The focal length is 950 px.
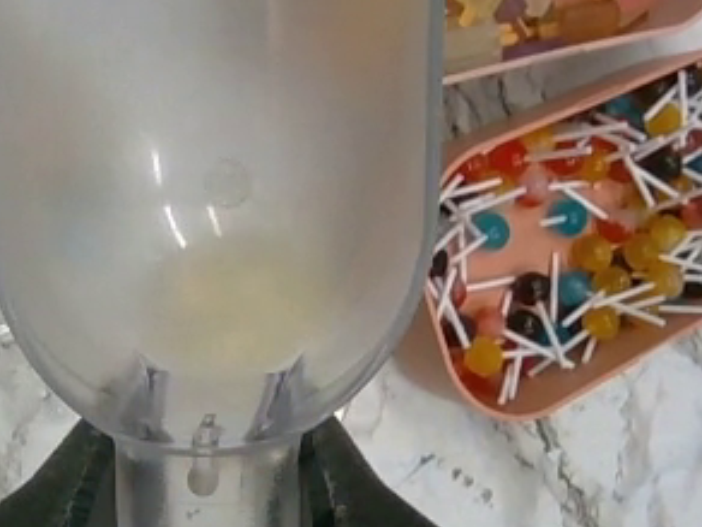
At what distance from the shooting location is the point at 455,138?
36.7cm

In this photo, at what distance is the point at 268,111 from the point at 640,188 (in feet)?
0.919

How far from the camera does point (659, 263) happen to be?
1.285 feet

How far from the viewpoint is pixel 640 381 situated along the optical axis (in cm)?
43.4

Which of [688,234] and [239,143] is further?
[688,234]

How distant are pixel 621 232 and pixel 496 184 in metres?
0.069

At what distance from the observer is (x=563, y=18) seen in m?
0.362

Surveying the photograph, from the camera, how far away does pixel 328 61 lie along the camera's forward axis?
130 millimetres

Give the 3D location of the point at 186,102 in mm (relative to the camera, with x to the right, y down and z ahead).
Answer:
(-22, -21, 125)

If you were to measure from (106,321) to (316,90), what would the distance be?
0.042 meters

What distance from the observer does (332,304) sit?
0.128 meters

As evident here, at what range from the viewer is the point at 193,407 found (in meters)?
0.122

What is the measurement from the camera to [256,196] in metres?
0.127

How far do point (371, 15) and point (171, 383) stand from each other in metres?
0.056

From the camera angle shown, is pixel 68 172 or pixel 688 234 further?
pixel 688 234

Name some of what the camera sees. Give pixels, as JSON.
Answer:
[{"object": "clear plastic scoop", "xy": [195, 80]}]

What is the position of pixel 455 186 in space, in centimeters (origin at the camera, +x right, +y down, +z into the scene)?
(3.7, -2.8, 34.9)

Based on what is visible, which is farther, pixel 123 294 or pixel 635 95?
pixel 635 95
